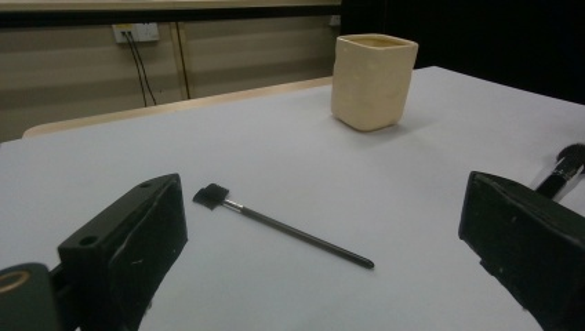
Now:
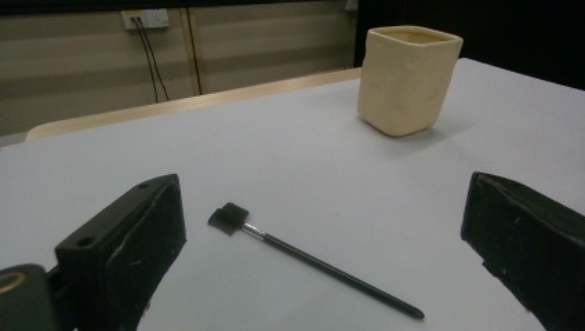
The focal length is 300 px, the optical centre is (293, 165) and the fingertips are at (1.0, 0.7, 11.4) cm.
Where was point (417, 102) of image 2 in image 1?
[381, 99]
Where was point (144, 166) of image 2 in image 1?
[135, 158]
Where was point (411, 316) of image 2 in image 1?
[364, 267]
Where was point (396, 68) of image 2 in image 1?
[361, 69]
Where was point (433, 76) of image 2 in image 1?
[393, 76]
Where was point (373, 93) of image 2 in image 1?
[343, 92]
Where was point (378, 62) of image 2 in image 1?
[346, 65]
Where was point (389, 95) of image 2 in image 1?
[356, 94]
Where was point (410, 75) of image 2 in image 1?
[373, 75]
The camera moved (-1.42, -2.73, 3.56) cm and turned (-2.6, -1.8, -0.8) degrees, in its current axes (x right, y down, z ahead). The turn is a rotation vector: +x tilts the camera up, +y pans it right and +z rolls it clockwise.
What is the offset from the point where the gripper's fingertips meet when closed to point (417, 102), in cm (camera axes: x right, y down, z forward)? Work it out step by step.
Same point in image 1: (381, 99)
Lens distortion: small
With the camera's turn undone = (381, 99) rotated by (2.6, 1.8, 0.8) degrees = (393, 85)
Shift in x = 393 - 417 = -24 px
Pixels from centre = 393 - 293 = 100 px
Depth = (focal length * move right - pixels from centre * move ahead) / shift = (300 * (-1.42) - 100 * 3.56) / (-24) = (-426 - 356) / (-24) = -782 / (-24) = 32.6 cm
Right of the camera = (x - centre x) * depth / focal length = (417 - 293) * 32.6 / 300 = 13.5 cm
Down from the camera = (y - centre y) * depth / focal length = (102 - 165) * 32.6 / 300 = -6.8 cm
Offset = (right, down, depth) - fingertips = (13.5, -6.8, 32.6) - (1.0, 0.7, 11.4) = (12.5, -7.5, 21.2) cm
If I closed now, would that point be between the fingertips? no
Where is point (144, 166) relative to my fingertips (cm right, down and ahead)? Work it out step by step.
Same point in image 1: (135, 158)
Lens distortion: small
With the camera's turn undone = (135, 158) rotated by (2.6, 1.8, 0.8) degrees = (147, 142)
Shift in y = 142 - 166 = -24 px
Pixels from centre = 142 - 165 = -23 px
Depth = (focal length * move down - pixels from centre * move ahead) / shift = (300 * (-2.73) - (-23) * 3.56) / (-24) = (-819 - (-81.88)) / (-24) = -737.12 / (-24) = 30.7 cm
Right of the camera = (x - centre x) * depth / focal length = (144 - 293) * 30.7 / 300 = -15.2 cm
Down from the camera = (y - centre y) * depth / focal length = (166 - 165) * 30.7 / 300 = 0.1 cm
Offset = (right, down, depth) - fingertips = (-15.2, 0.1, 30.7) - (1.0, 0.7, 11.4) = (-16.2, -0.6, 19.3) cm
If I closed now, would that point be between the fingertips? no
